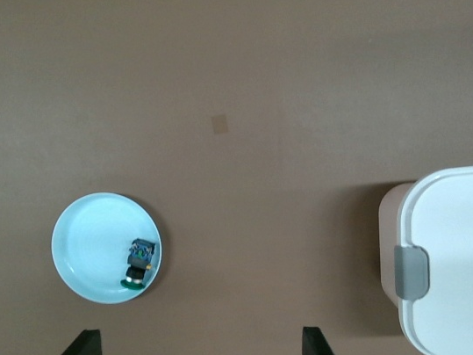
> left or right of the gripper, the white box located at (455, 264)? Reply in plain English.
For alignment with the white box located at (455, 264), the direction of travel is right.
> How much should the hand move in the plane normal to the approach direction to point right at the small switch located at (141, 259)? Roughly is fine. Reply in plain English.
The sideways and vertical offset from the gripper's axis to the small switch located at (141, 259) is 13 centimetres left and 6 centimetres down.
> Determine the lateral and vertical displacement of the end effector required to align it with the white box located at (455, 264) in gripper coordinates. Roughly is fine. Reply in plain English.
Aligning the claw with the white box located at (455, 264) in the gripper frame takes 28 centimetres right and 3 centimetres down.
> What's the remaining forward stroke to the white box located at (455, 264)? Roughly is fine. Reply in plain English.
The forward offset of the white box located at (455, 264) from the gripper's fingertips along the tool axis is 23 centimetres.
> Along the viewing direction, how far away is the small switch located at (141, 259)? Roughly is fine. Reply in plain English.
Measured from the camera, the small switch located at (141, 259) is 55 centimetres away.
